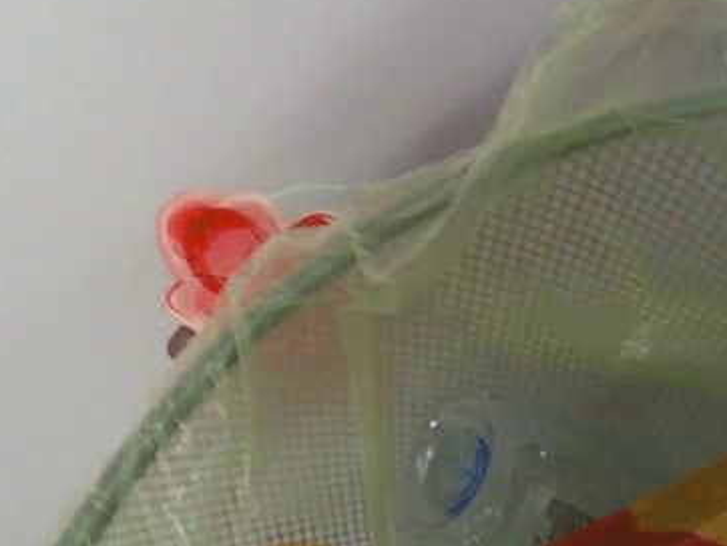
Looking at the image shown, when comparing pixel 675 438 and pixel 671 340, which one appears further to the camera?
pixel 675 438

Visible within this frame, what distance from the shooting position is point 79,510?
18.2cm

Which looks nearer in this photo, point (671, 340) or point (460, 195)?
point (460, 195)

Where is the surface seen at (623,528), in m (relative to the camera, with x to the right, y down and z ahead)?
(0.055, 0.054, 0.159)

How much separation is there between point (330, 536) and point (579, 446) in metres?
0.078

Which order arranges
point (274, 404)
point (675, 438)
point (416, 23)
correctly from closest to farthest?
point (274, 404) < point (675, 438) < point (416, 23)

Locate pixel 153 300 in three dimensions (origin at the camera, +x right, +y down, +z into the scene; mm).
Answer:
(-75, 10, 288)

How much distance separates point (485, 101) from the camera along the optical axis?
0.277 metres

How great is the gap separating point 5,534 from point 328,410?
0.211 meters

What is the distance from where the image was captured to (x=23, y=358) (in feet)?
0.945

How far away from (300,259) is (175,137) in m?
0.095

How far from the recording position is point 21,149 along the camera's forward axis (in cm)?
24.8

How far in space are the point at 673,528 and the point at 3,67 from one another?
21.6 centimetres

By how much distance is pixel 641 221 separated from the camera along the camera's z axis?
0.173 m

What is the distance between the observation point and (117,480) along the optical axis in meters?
0.185

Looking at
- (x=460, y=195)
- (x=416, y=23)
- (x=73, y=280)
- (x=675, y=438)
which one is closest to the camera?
(x=460, y=195)

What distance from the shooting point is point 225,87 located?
0.253 metres

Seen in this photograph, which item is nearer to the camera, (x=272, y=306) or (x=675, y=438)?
(x=272, y=306)

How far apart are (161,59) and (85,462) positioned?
16.9 centimetres

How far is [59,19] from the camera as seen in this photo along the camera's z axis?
231 mm

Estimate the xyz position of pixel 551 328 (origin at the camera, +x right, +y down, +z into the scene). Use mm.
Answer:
(48, 14, 198)

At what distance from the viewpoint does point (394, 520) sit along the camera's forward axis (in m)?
0.216

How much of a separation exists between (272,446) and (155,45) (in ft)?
0.411
